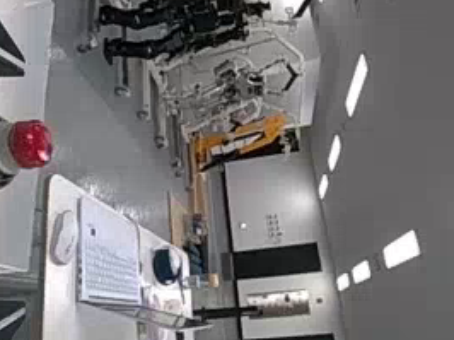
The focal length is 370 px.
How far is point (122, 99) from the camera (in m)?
3.16
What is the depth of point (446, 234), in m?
3.17
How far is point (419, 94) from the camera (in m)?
3.42
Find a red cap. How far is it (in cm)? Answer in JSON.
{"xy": [29, 135], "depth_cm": 27.4}
